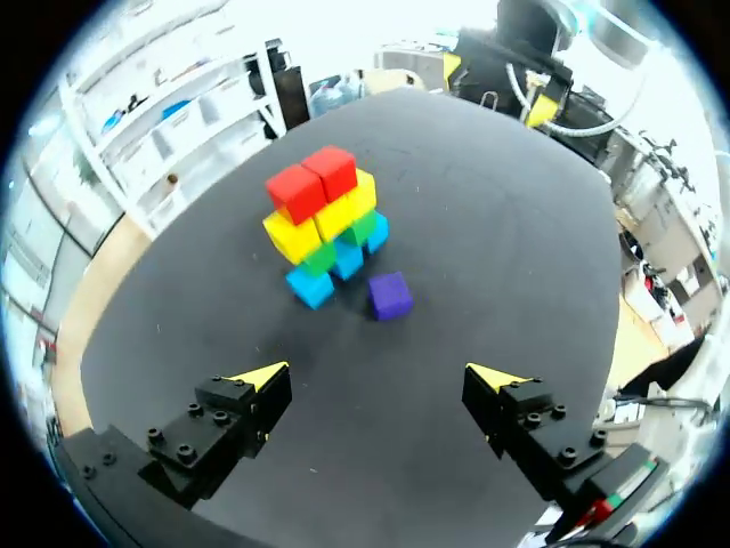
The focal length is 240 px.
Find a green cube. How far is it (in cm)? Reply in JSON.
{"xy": [361, 231], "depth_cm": 21.5}
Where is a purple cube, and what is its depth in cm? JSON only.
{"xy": [391, 299], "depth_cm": 20.1}
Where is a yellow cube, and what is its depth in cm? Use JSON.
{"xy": [298, 240], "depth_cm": 17.1}
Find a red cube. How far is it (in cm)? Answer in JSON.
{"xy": [331, 162], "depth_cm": 15.7}
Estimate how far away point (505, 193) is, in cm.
31.2
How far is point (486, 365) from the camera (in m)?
0.20
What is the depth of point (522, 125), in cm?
46.5
